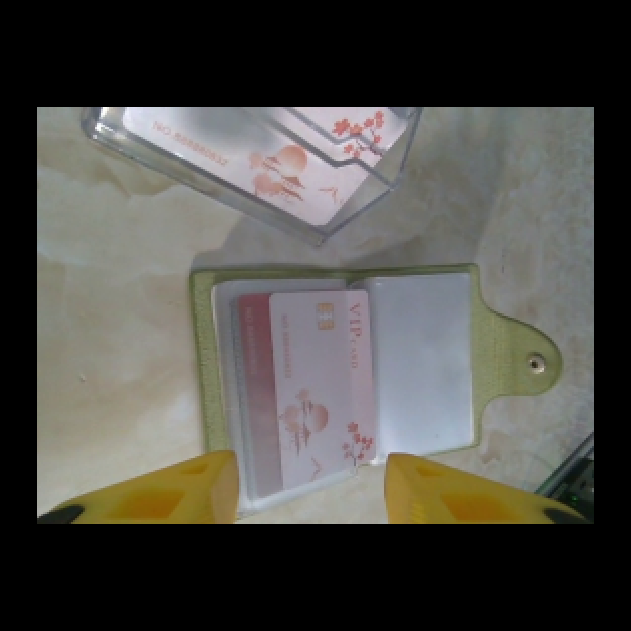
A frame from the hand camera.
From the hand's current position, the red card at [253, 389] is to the left.
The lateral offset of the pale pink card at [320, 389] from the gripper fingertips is 0.4 centimetres right.
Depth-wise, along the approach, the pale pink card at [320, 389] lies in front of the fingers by 7.2 centimetres.
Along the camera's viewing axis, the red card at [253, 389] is 15.1 centimetres out.
